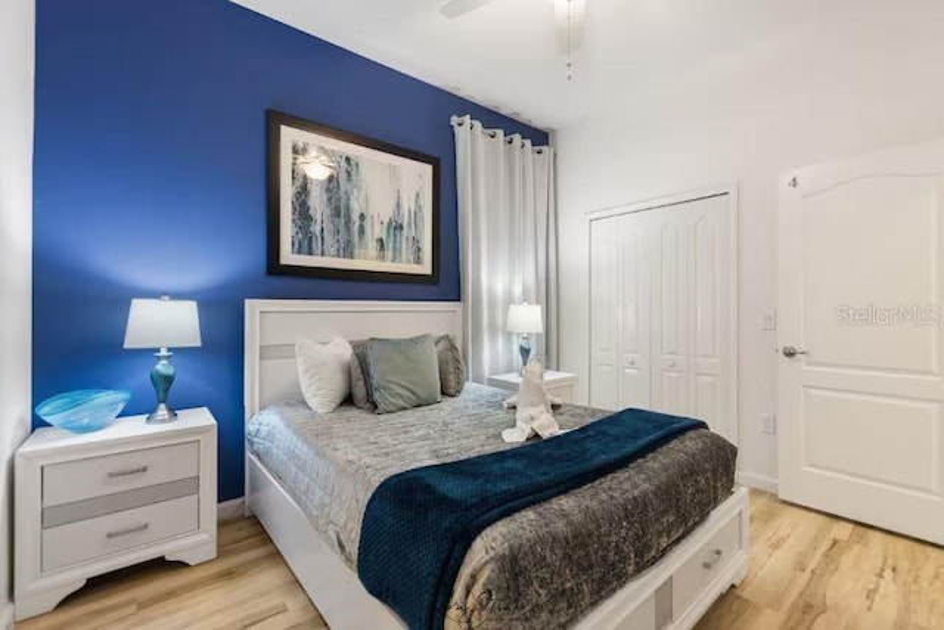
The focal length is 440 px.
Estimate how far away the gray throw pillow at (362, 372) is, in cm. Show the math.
Edges: (356, 340), (364, 410)
Real size ≈ 38.4 cm
Apparent size = sqrt((364 - 356)^2 + (410 - 340)^2) = 70 px
Depth = focal length * real size / apparent size = 440 * 38.4 / 70 = 241.4 cm
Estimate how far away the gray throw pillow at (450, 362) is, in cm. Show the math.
Edges: (447, 334), (454, 396)
Real size ≈ 39.7 cm
Apparent size = sqrt((454 - 447)^2 + (396 - 334)^2) = 62 px
Depth = focal length * real size / apparent size = 440 * 39.7 / 62 = 281.7 cm
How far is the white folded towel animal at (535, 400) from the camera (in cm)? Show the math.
Edges: (531, 358), (531, 437)
Real size ≈ 33.9 cm
Apparent size = 437 - 358 = 79 px
Depth = focal length * real size / apparent size = 440 * 33.9 / 79 = 188.8 cm
